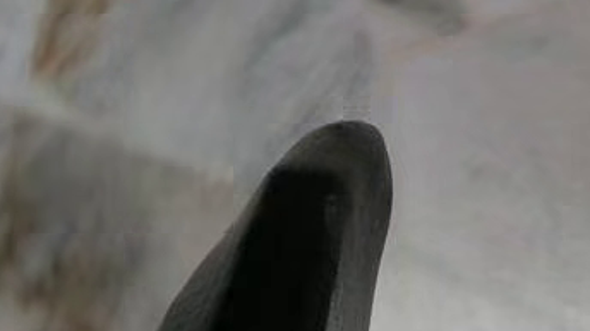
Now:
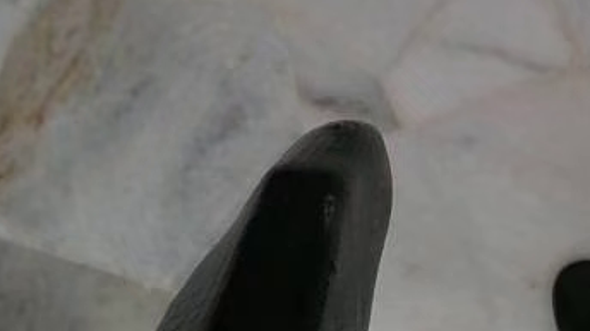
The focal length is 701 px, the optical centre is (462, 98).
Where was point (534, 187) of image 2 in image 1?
out of view
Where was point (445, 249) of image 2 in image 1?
[512, 154]
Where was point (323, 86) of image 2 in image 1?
out of view
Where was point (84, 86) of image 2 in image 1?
out of view
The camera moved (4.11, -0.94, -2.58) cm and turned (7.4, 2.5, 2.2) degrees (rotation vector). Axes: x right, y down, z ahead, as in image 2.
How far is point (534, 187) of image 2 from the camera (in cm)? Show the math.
Same point in image 1: out of view, so can't triangulate
Depth by eye ~ 70.3 cm
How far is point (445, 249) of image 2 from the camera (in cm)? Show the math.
Same point in image 1: (512, 154)
Lens distortion: small
With the camera's turn undone = (512, 154) rotated by (-7.4, -2.5, -2.2) degrees = (486, 245)
Parallax in x = 486 - 445 = 41 px
Pixels from centre = 486 - 462 = 24 px
Depth = (focal length * move right - pixels from centre * move ahead) / parallax = (701 * 4.11 - 24 * (-2.58)) / 41 = (2881.11 - (-61.92)) / 41 = 2943.03 / 41 = 71.8 cm
